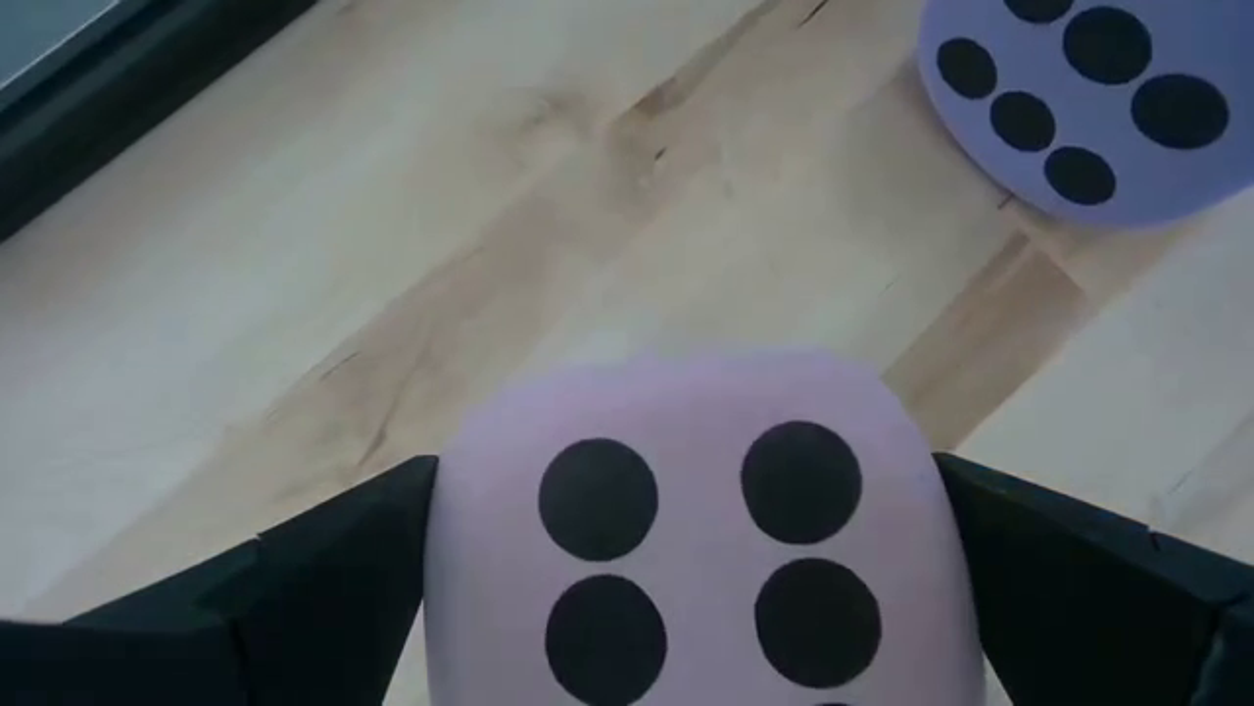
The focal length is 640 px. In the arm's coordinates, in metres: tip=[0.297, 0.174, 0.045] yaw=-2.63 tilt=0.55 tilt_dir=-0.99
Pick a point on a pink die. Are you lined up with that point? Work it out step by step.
Pink die: at (694, 550)
Where the gripper would land: (690, 470)
Gap right in the image ≈ -0.001 m
Gap up in the image ≈ -0.011 m
Image right, in the arm's axes = (cos(yaw), sin(yaw)) = (cos(-2.63), sin(-2.63)) = (-0.872, -0.490)
Image up, in the arm's axes = (-sin(yaw), cos(yaw)) = (0.490, -0.872)
Move = gap right × image right + gap up × image up = -0.001 × (-0.872, -0.490) + (-0.011) × (0.490, -0.872) = (-0.005, 0.010) m
Goal = tip + move = (0.297, 0.174) + (-0.005, 0.010) = (0.292, 0.184) m
Distance to move = √((-0.005)² + 0.010²) = 0.011 m
Lined up (within 0.02 m)? 0.011 < 0.02, so yes
